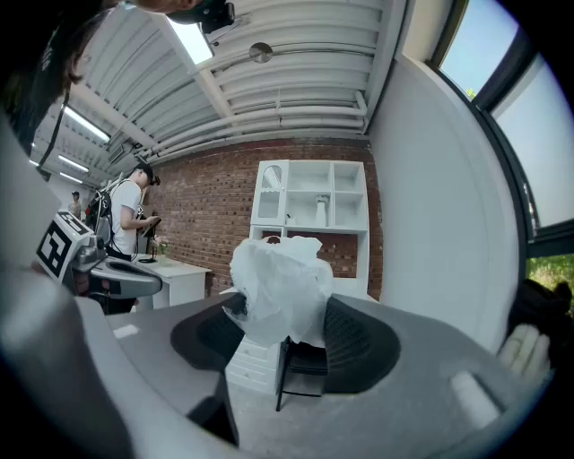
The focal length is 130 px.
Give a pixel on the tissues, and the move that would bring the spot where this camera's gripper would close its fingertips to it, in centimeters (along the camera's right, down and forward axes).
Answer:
[280, 285], offset (0.4, -1.8, -2.9)

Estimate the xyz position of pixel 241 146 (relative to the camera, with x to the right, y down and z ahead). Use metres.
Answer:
(-0.623, -1.172, 1.753)

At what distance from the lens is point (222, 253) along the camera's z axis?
1.496 m

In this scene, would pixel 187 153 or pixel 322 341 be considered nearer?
pixel 322 341

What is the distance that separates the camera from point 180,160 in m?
1.972

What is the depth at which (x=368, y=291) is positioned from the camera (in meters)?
1.176

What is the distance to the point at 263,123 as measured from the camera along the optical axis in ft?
4.616

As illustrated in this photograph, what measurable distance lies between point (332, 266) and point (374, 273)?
0.461 metres

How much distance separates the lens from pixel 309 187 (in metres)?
1.376

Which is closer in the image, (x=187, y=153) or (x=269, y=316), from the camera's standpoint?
(x=269, y=316)

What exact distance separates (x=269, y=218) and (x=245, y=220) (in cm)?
50.0

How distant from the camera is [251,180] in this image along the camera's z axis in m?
1.605

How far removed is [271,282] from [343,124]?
5.952 ft

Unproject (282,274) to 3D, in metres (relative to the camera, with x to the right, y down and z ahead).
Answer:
(-0.001, 0.029, 0.079)

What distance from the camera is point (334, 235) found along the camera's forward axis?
1.337m

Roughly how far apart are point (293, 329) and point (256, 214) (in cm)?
113.1

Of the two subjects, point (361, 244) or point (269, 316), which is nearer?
point (269, 316)

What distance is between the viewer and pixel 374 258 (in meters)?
1.230
